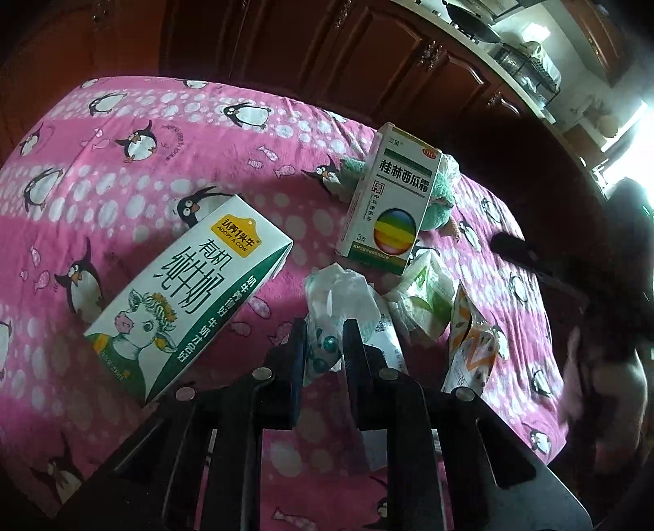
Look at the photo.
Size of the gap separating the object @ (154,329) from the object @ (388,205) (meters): 0.041
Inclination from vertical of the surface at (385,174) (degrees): 50
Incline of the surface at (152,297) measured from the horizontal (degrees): 2
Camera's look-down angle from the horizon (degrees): 57
